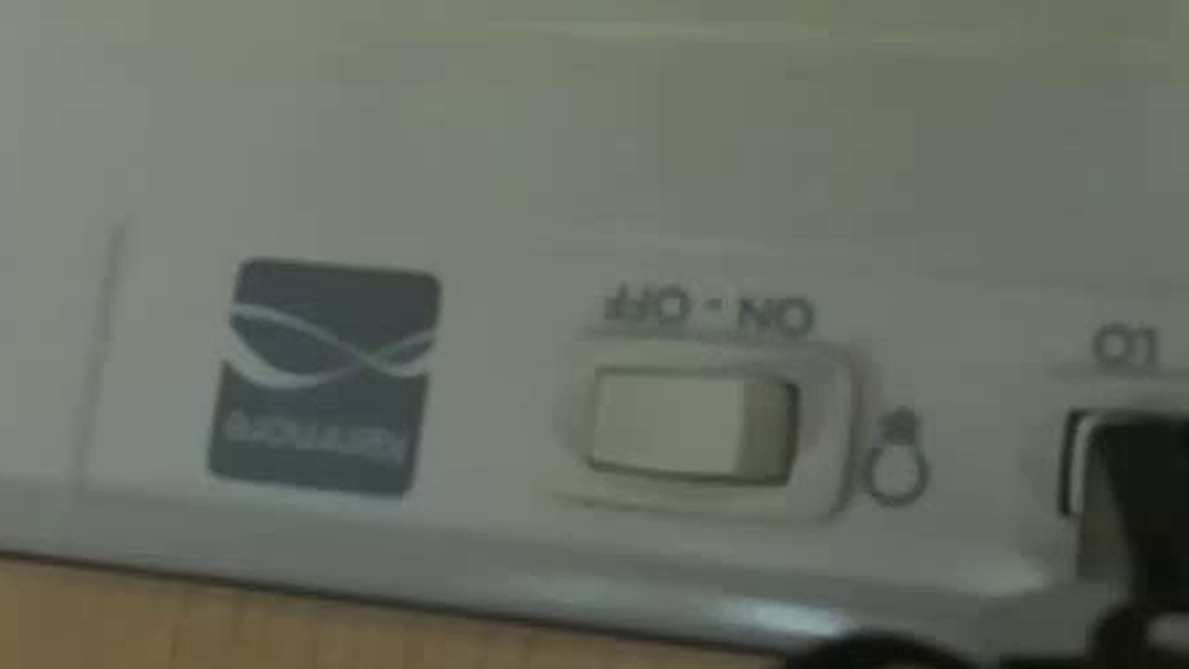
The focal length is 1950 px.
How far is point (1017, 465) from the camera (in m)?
0.181
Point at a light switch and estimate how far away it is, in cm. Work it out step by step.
Location: (691, 425)
Edge pixels: (591, 422), (796, 429)
Size in pixels = √((796 − 591)² + (429 − 422)²) = 205 px
Real size ≈ 2.0 cm
Distance = focal length × real size / size in pixels = 1950 × 2.0 / 205 = 19.0 cm
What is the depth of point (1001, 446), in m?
0.182
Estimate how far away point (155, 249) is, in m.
0.204
